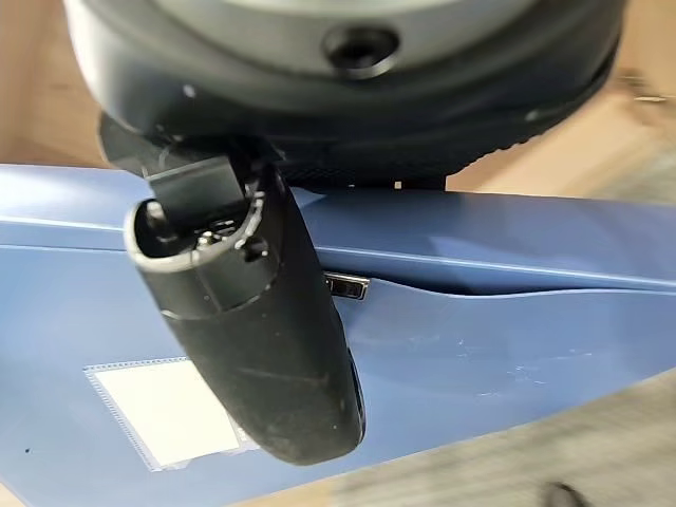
**Checking: how far is the spot at (116,408) from the spot at (22,250)? [mm] Just the number.**
78

**depth of the spot at (672,304)
[mm] Just the number.**
98

**What is the depth value of the spot at (252,468)? [mm] Just the number.**
164

